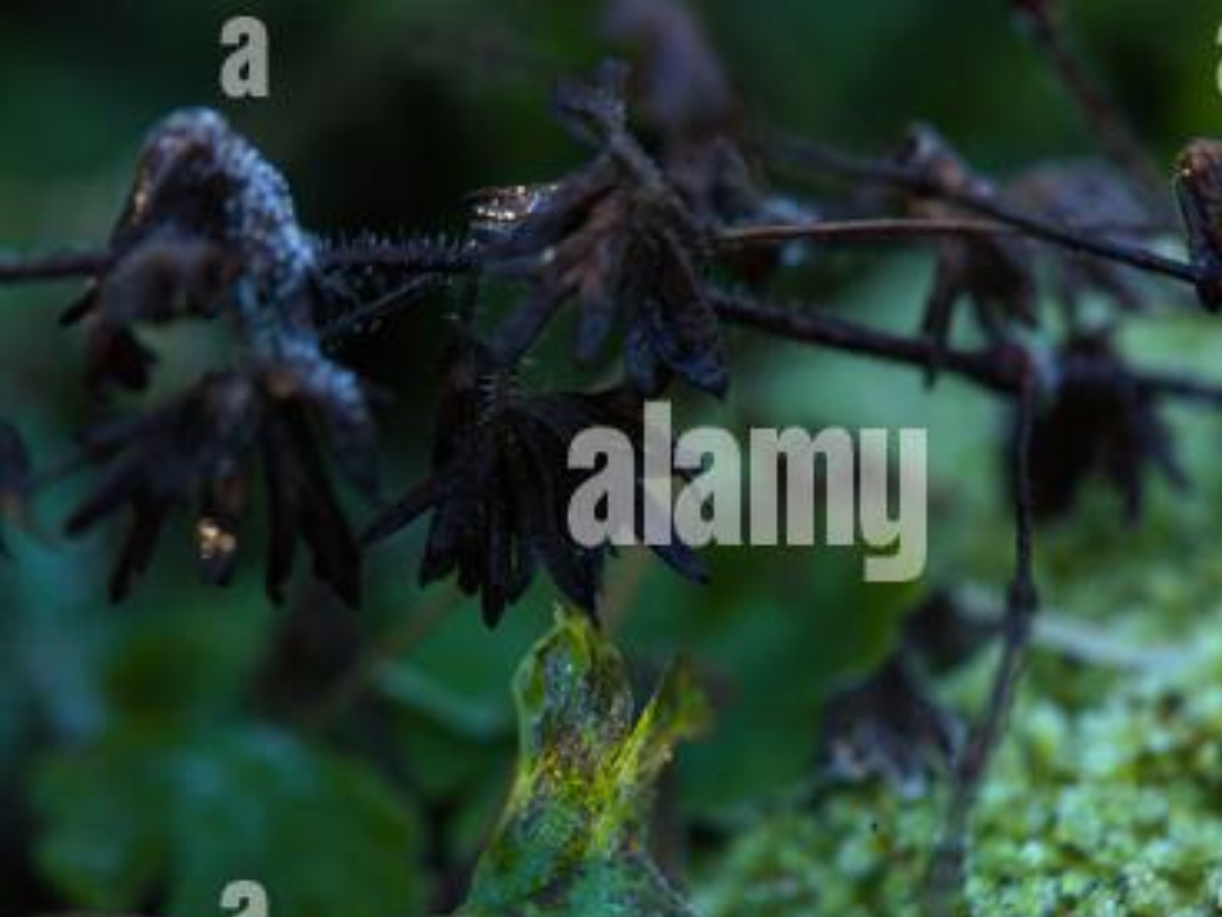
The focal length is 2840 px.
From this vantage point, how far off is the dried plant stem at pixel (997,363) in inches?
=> 7.9 inches.
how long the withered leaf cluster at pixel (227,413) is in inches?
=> 1.1 inches.
